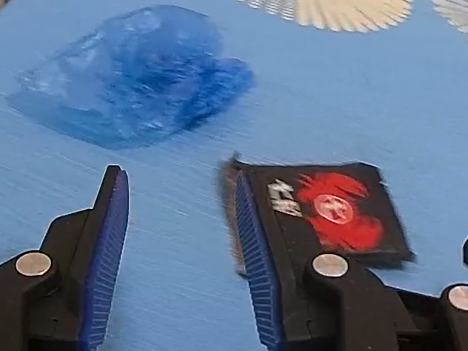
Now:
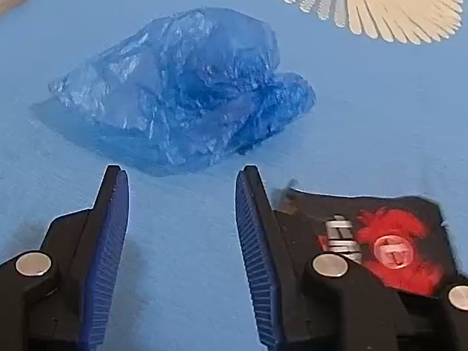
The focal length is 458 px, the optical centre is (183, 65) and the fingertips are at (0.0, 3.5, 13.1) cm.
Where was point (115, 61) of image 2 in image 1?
[74, 55]
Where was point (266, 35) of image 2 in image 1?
[209, 27]
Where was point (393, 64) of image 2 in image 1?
[338, 50]
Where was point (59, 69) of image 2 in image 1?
[27, 64]
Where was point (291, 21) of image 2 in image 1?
[239, 17]
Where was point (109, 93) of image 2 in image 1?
[70, 82]
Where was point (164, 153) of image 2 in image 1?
[118, 130]
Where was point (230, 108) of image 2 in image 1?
[175, 90]
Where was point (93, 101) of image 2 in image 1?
[56, 89]
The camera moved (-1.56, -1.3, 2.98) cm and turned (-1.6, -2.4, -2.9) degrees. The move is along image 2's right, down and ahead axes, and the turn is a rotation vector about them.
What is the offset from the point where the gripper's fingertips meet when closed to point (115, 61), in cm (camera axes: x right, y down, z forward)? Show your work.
Match in image 1: (74, 55)
Lens distortion: small
Corrected for the turn = (74, 55) rotated by (1.6, 2.4, 2.9) degrees = (95, 37)
Shift in y = 37 - 61 = -24 px
Pixels from centre = 37 - 65 = -28 px
Depth = (focal length * move down - pixels from centre * move ahead) / shift = (458 * (-1.3) - (-28) * 2.98) / (-24) = (-595.4 - (-83.44)) / (-24) = -511.96 / (-24) = 21.3 cm
Right of the camera = (x - centre x) * depth / focal length = (115 - 183) * 21.3 / 458 = -3.2 cm
Down from the camera = (y - centre y) * depth / focal length = (61 - 65) * 21.3 / 458 = -0.2 cm
From the fingertips = (right, down, depth) - fingertips = (-3.2, -0.2, 21.3) - (0.0, 3.5, 13.1) = (-3.2, -3.7, 8.2) cm
Between the fingers? no
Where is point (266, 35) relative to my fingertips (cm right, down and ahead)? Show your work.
Match in image 1: (209, 27)
Lens distortion: small
Corrected for the turn = (209, 27) rotated by (1.6, 2.4, 2.9) degrees = (231, 16)
Shift in x = 231 - 266 = -35 px
Pixels from centre = 231 - 183 = 48 px
Depth = (focal length * move right - pixels from centre * move ahead) / shift = (458 * (-1.56) - 48 * 2.98) / (-35) = (-714.48 - 143.04) / (-35) = -857.52 / (-35) = 24.5 cm
Right of the camera = (x - centre x) * depth / focal length = (266 - 183) * 24.5 / 458 = 4.4 cm
Down from the camera = (y - centre y) * depth / focal length = (35 - 65) * 24.5 / 458 = -1.6 cm
From the fingertips = (right, down, depth) - fingertips = (4.4, -1.6, 24.5) - (0.0, 3.5, 13.1) = (4.4, -5.1, 11.4) cm
Between the fingers? no
